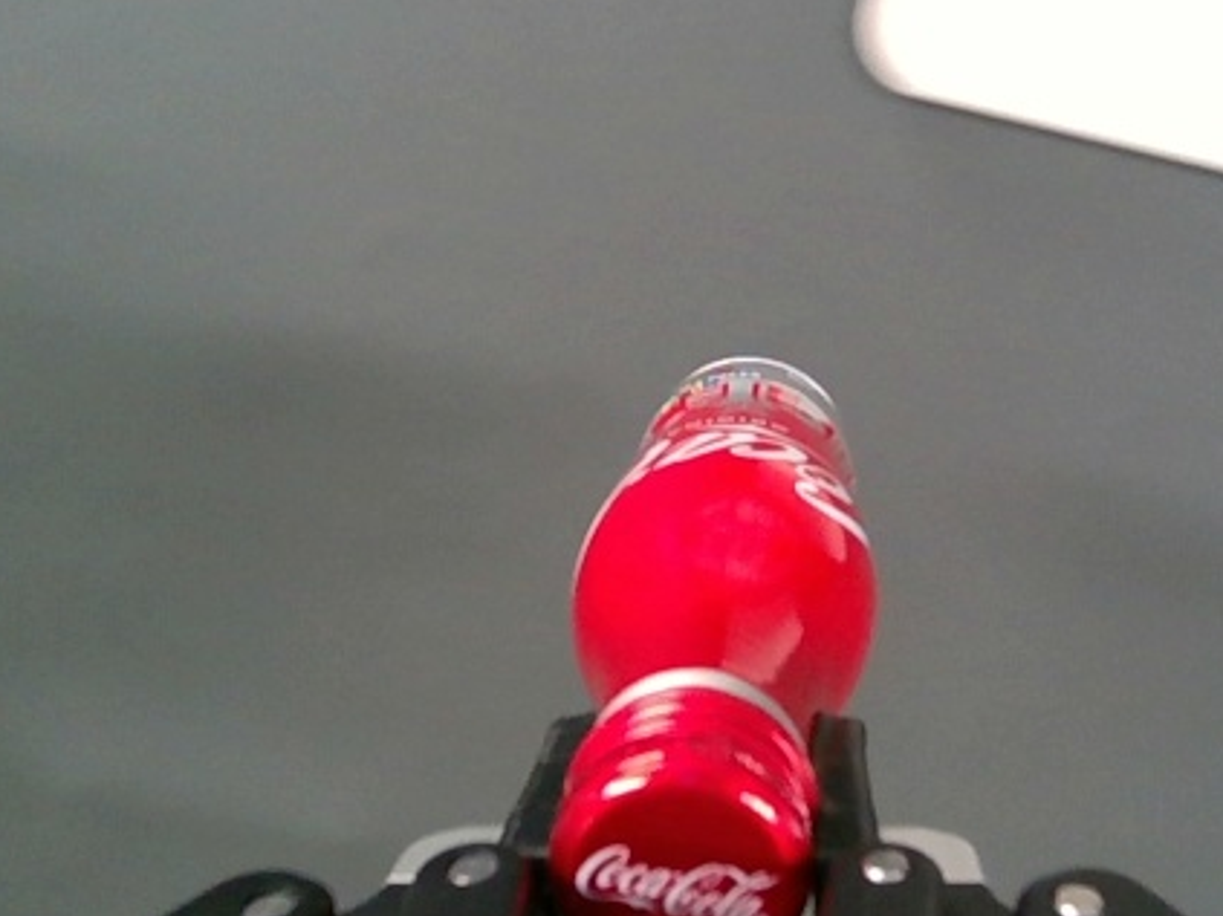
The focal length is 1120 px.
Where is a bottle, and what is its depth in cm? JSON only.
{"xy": [727, 585], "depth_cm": 15.7}
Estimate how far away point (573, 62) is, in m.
0.565
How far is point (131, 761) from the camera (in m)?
0.660
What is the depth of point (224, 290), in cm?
59.6
